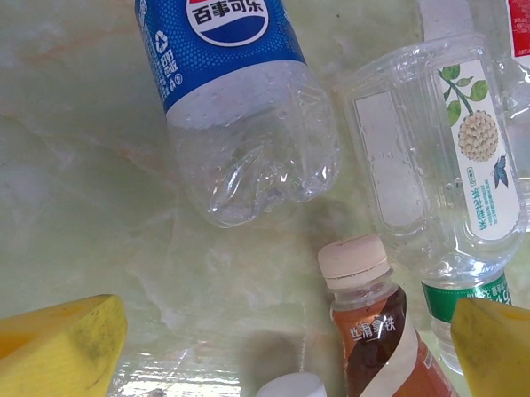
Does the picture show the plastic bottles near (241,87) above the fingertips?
yes
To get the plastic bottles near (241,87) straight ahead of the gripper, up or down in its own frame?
up
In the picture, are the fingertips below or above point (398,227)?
below
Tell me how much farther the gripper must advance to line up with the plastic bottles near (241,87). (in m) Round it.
around 0.04 m
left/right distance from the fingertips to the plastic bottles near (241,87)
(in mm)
left 16 mm
